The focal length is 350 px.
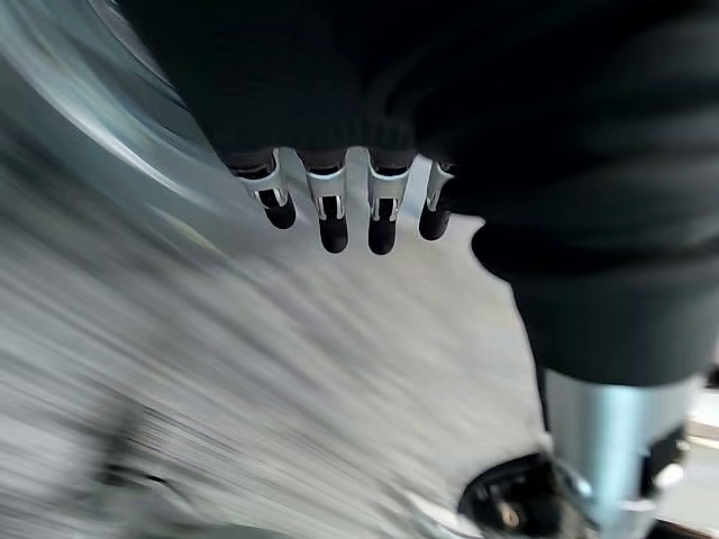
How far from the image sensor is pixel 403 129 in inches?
2.90

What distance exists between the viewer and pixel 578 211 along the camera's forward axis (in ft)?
0.200

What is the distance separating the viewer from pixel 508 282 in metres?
0.080

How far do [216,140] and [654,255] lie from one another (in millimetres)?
92

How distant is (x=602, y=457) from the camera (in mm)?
120

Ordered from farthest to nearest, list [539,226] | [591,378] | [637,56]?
[591,378] → [539,226] → [637,56]

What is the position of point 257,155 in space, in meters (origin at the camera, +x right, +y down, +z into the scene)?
(-0.030, -0.037, 0.095)

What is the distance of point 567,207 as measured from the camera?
61 mm

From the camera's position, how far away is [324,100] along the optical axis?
0.062 metres

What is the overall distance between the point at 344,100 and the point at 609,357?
89 mm

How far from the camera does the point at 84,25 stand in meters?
0.163

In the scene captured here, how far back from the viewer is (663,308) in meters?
0.075

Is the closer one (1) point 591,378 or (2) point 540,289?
(2) point 540,289

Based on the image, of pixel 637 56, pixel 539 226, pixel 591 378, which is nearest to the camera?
pixel 637 56

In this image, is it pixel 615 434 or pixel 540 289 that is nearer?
pixel 540 289

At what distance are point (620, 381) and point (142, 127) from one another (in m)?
0.245

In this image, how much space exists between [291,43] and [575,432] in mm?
137

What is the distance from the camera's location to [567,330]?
84mm

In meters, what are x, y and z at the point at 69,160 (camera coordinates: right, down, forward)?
(-0.161, -0.071, 0.188)

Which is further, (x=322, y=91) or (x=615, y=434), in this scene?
(x=615, y=434)

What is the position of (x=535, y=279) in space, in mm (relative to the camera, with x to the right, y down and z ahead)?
(34, -2, 70)

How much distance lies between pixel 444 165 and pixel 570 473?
0.410ft

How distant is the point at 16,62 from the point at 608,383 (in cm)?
27.9
